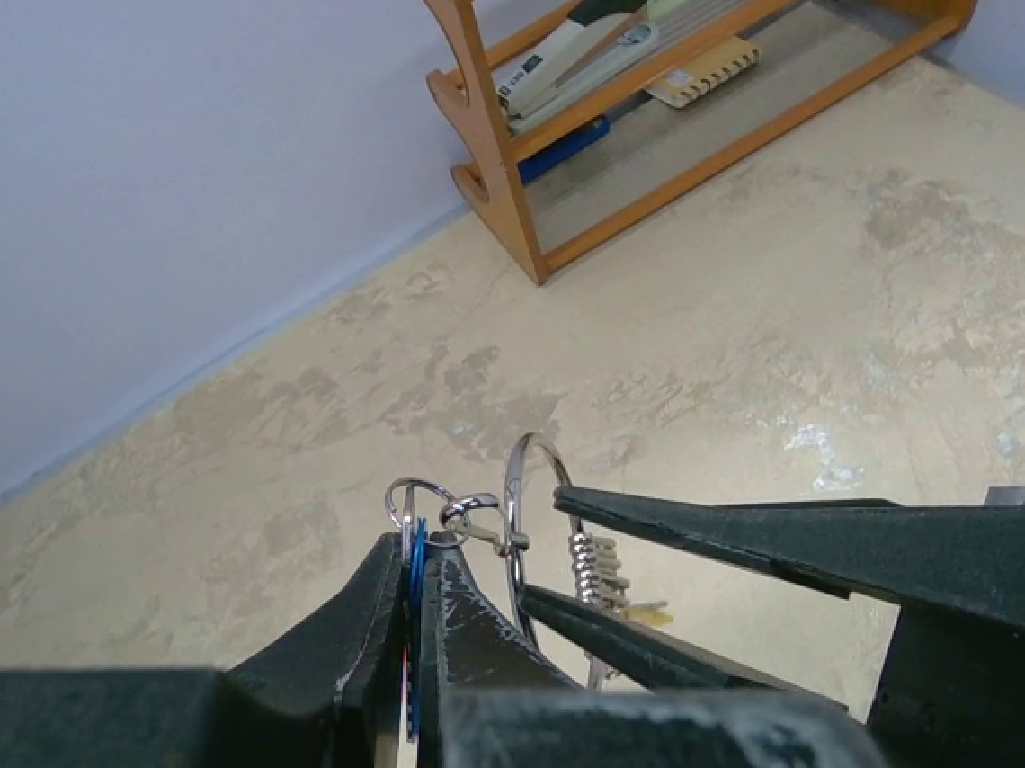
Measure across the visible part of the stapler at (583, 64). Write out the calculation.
Physical span ≈ 5.3 cm
Edges: (560, 28), (597, 86)
Span in the image = √((597 − 560)² + (86 − 28)²) = 69 px
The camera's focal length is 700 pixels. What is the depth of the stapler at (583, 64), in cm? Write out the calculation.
Depth = focal length × physical span / span in the image = 700 × 5.3 / 69 = 53.8 cm
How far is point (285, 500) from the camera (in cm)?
66.4
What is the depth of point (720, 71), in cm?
73.7
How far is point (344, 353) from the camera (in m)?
0.732
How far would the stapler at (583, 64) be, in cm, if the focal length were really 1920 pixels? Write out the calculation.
Depth = focal length × physical span / span in the image = 1920 × 5.3 / 69 = 147.5 cm
